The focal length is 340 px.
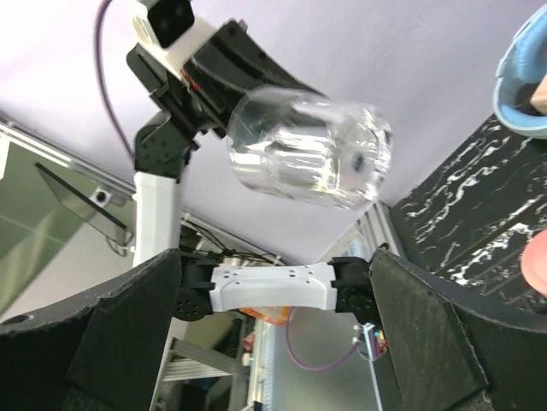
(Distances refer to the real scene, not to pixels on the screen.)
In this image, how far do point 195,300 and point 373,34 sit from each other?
557mm

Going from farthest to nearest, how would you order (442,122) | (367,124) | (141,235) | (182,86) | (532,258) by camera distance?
(442,122) > (141,235) > (182,86) > (532,258) > (367,124)

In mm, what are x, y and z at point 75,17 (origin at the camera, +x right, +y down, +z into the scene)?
(-364, -346, 598)

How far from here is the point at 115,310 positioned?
0.087m

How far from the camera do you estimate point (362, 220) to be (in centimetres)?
83.2

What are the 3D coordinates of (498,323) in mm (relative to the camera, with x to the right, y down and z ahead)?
(43, 22, 64)

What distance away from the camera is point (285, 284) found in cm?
51.4

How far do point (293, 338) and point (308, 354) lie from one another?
0.096 metres

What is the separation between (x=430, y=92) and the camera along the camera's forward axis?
664 millimetres

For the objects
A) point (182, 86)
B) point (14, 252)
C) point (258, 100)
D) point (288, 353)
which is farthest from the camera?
point (14, 252)

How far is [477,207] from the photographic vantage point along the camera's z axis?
0.543 m

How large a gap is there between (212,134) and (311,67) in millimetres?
253

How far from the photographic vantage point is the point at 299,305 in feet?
1.725

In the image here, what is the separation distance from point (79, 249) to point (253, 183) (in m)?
2.404

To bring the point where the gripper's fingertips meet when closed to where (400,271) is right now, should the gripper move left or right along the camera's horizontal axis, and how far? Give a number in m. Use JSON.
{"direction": "right", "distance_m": 0.043}

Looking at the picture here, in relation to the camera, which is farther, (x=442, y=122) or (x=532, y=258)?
(x=442, y=122)

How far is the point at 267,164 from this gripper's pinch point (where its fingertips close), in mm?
84

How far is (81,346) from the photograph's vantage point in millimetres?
72

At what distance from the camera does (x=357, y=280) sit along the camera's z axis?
512 mm

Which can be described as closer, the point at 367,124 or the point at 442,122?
the point at 367,124

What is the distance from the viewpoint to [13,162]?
2400mm

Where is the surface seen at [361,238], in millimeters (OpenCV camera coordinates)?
(201, 69, 793)

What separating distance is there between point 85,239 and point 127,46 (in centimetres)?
202.1

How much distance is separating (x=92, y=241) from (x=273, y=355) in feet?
6.192

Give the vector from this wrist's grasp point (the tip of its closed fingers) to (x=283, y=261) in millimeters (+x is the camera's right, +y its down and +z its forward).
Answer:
(20, 126, 783)

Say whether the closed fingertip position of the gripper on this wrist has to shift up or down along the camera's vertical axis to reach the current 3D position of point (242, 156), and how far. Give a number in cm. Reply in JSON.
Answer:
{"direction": "up", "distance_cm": 5.6}
